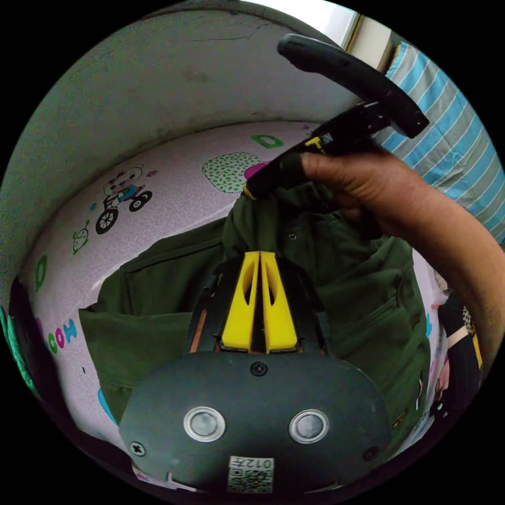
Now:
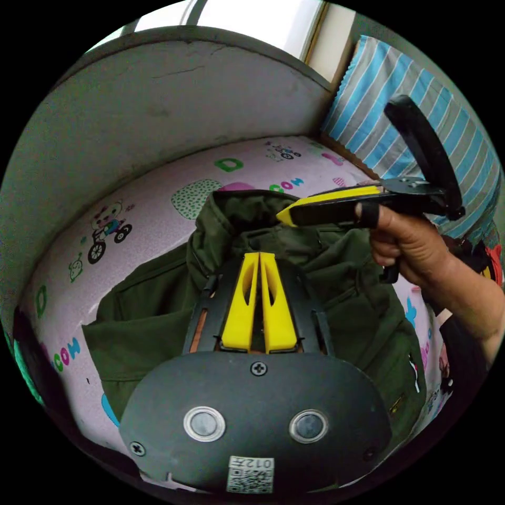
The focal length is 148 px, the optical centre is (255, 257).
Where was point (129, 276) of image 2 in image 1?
[144, 253]
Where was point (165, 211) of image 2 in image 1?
[195, 180]
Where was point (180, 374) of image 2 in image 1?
on the gripper
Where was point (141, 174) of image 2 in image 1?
[167, 141]
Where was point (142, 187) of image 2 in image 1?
[167, 153]
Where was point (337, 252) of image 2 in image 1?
[383, 257]
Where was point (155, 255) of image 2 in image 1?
[179, 230]
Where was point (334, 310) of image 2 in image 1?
[380, 319]
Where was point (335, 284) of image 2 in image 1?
[383, 291]
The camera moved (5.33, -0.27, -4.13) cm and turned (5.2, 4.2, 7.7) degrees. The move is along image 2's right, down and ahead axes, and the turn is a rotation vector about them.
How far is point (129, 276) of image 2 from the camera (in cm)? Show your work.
In image 1: (144, 253)
Lens distortion: too large to triangulate
Estimated depth ≈ 19.3 cm
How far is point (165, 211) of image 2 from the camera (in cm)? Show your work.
In image 1: (195, 180)
Lens distortion: too large to triangulate
Estimated depth ≈ 30.3 cm
